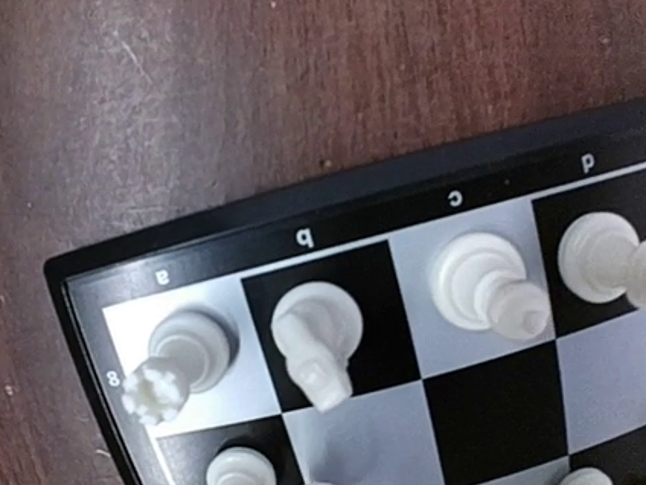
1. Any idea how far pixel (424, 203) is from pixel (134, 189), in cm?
6.9 cm
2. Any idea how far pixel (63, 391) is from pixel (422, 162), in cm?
11.2 cm
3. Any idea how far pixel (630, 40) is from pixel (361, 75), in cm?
7.3 cm
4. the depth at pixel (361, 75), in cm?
11.6 cm
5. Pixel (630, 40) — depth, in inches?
4.4 in
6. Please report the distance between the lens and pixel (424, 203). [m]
0.103 m
